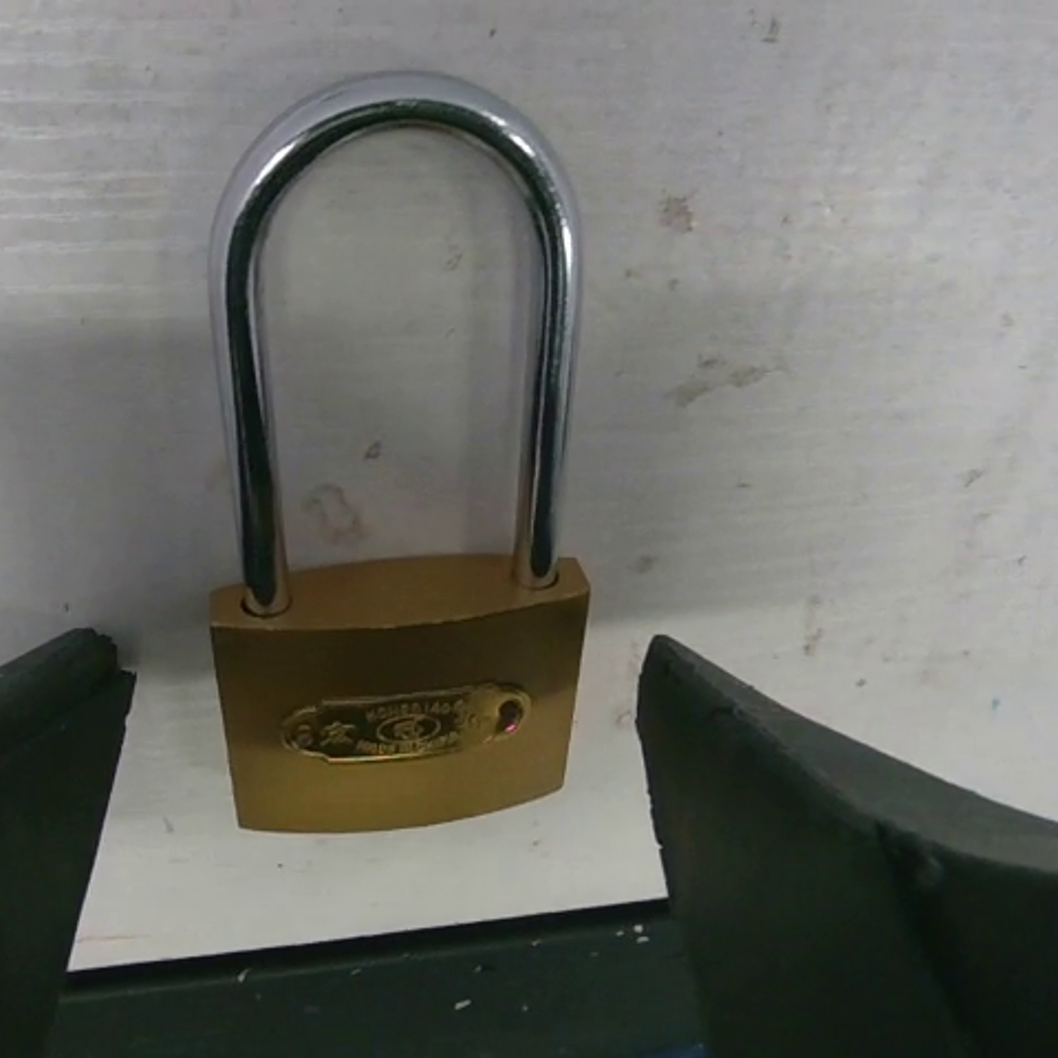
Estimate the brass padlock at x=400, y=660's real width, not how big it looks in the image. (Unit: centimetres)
Roughly 4.8 centimetres.
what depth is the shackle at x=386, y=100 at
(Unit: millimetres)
Roughly 110 millimetres.
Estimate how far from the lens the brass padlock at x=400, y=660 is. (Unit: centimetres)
Roughly 14.3 centimetres.
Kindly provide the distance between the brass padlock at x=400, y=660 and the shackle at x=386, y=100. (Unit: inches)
Roughly 3.0 inches.
